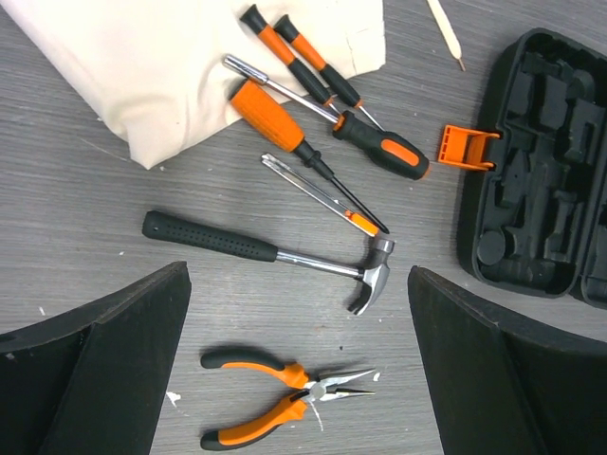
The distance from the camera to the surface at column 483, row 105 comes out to thirty-seven centimetres.
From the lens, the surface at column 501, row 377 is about eight centimetres away.
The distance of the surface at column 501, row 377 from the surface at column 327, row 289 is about twenty-six centimetres.
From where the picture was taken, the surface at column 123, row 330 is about nine centimetres away.
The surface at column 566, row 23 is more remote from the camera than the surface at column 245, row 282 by eight centimetres.
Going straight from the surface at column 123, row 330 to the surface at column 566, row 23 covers fifty-one centimetres.
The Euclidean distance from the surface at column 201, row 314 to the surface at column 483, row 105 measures thirty-four centimetres.
